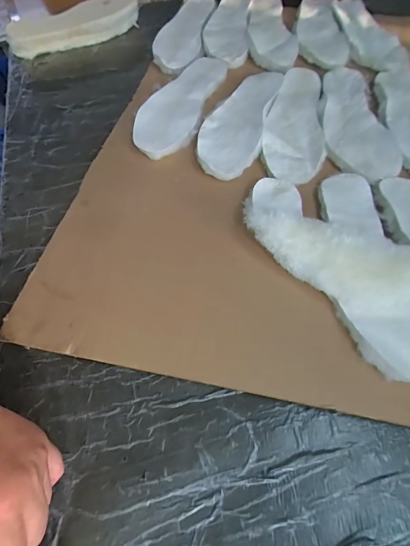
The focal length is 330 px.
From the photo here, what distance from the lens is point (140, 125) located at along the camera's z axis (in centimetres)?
47.8

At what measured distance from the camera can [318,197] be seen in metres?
0.418

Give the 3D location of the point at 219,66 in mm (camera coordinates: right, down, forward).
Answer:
(26, -360, 565)

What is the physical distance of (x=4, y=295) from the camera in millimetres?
370

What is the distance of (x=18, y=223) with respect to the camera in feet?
1.378

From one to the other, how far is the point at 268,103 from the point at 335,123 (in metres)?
0.106

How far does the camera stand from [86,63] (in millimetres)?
615

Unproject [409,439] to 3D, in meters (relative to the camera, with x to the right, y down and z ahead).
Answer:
(0.182, 0.148, 0.292)

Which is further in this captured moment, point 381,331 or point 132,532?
point 381,331

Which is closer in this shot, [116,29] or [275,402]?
[275,402]

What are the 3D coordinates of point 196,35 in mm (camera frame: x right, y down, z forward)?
(-15, -443, 600)

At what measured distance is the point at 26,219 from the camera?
16.70 inches

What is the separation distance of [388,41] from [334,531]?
0.734 metres

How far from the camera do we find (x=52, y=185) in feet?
1.511

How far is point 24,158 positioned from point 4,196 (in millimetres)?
77

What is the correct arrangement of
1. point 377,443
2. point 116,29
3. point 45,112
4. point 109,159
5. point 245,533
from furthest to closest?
point 116,29, point 45,112, point 109,159, point 377,443, point 245,533

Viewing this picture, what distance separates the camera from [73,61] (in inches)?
24.40

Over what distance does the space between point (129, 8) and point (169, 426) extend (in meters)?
0.759

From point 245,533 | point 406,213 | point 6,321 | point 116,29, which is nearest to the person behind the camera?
point 245,533

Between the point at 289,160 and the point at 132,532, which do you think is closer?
the point at 132,532

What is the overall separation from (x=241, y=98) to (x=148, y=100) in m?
0.146

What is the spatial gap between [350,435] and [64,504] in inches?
9.84

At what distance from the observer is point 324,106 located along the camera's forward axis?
0.493m
